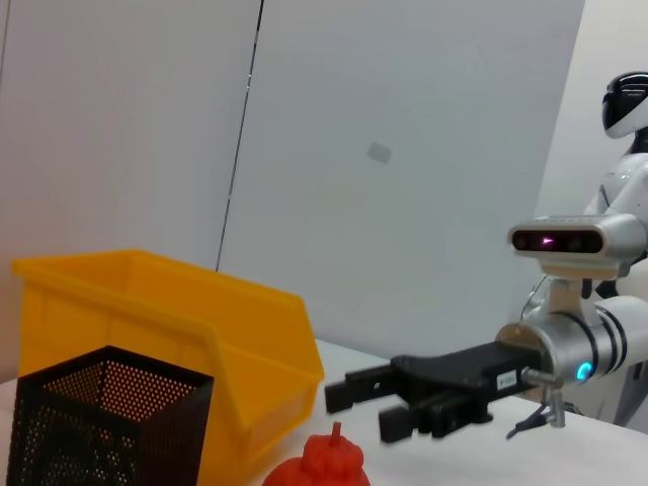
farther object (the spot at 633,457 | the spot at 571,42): The spot at 571,42
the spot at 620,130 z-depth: 191cm
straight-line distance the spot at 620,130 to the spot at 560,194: 54cm
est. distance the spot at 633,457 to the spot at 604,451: 3cm
